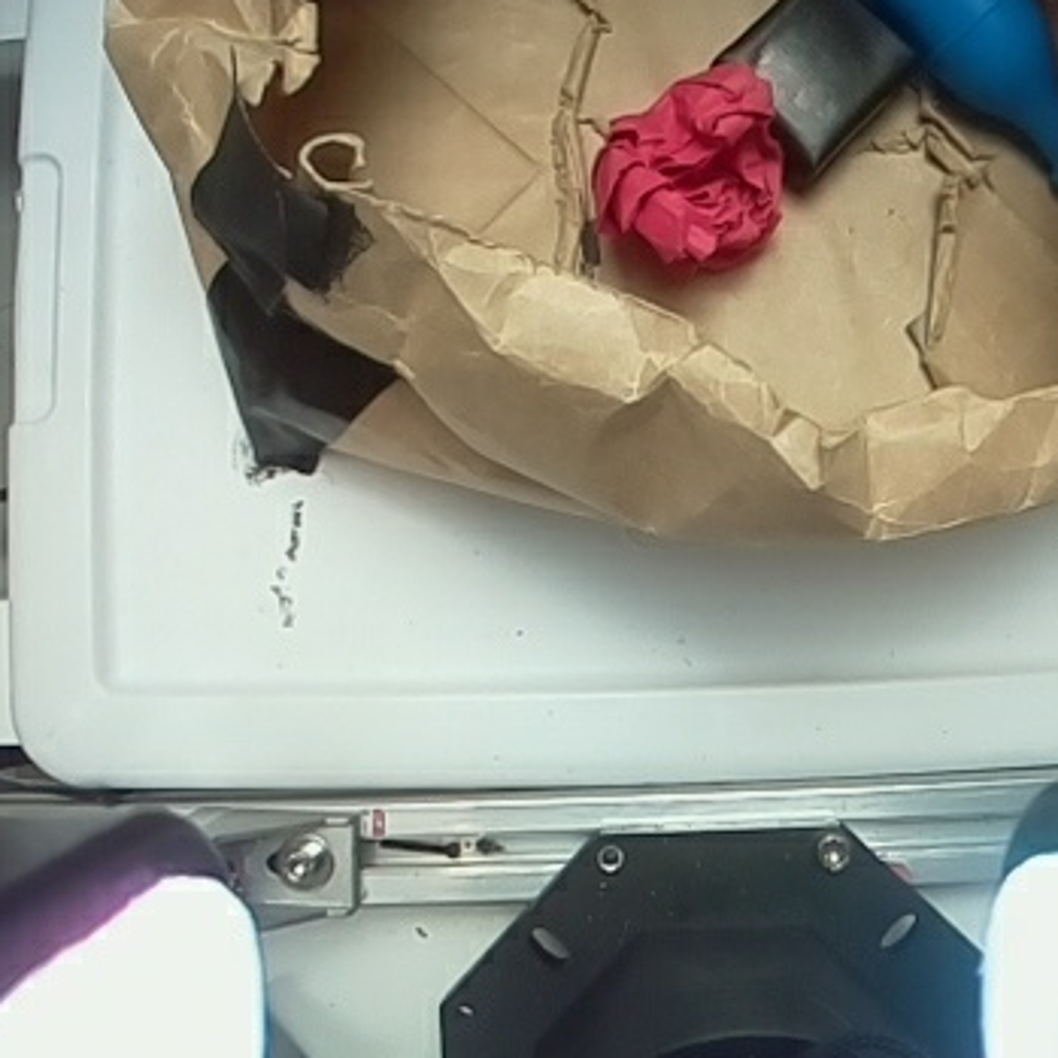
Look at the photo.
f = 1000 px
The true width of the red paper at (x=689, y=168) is 0.052 m.
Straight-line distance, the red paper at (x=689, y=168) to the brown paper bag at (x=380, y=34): 0.108 m.
